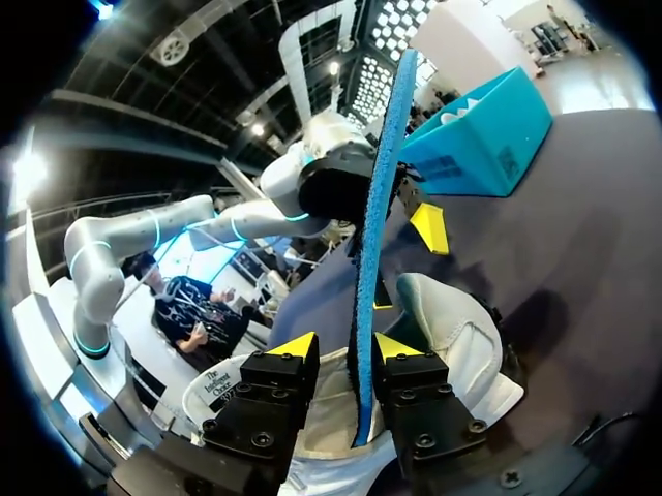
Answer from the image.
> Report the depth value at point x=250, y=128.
approx. 5.39 m
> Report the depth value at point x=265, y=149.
approx. 6.50 m
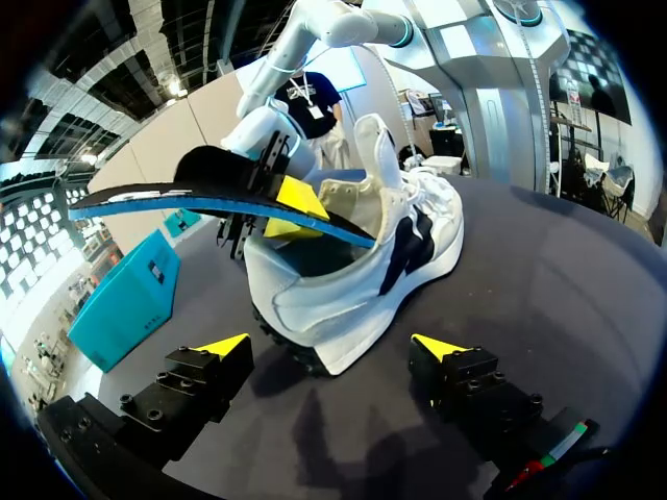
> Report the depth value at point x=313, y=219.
approx. 0.13 m
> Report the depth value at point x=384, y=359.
approx. 0.17 m
